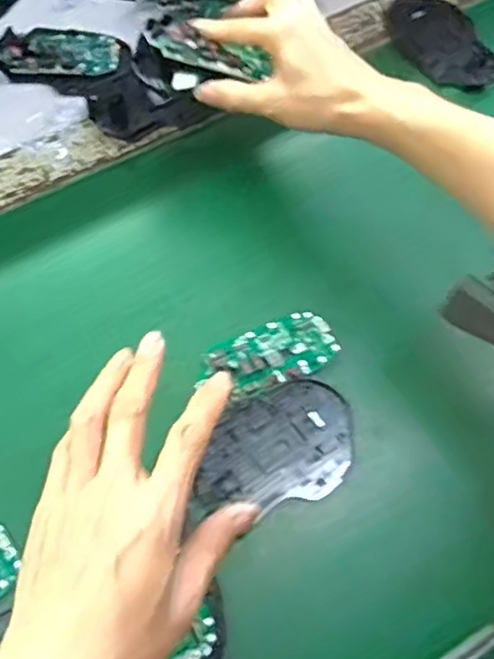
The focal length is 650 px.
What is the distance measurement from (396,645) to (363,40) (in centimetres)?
47.9

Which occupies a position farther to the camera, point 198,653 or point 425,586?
point 425,586

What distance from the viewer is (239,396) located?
42.9 centimetres

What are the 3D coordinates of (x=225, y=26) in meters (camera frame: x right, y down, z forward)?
(-0.016, -0.209, 0.442)

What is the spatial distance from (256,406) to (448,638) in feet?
0.66

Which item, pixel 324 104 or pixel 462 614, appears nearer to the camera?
pixel 324 104

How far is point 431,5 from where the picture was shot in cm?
60.1

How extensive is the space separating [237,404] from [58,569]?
0.18m

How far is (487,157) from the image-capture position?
35.3cm

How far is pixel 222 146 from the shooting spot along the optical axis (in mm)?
513

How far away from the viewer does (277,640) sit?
0.46m

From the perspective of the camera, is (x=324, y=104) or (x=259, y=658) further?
(x=259, y=658)

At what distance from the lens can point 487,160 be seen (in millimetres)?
354

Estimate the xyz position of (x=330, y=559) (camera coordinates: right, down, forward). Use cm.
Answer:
(5.7, 16.2, 47.9)

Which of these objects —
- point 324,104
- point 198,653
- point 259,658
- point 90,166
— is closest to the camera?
point 198,653

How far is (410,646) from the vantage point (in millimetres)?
460

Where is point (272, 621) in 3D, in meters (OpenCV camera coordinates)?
(0.015, 0.199, 0.459)

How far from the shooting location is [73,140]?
1.634 feet

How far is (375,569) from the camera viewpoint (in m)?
0.48

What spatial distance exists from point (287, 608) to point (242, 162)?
1.080 feet

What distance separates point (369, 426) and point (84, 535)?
0.867ft

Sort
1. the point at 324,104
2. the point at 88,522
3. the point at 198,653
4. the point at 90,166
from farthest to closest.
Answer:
1. the point at 90,166
2. the point at 324,104
3. the point at 198,653
4. the point at 88,522

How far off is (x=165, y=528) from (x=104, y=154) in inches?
12.70
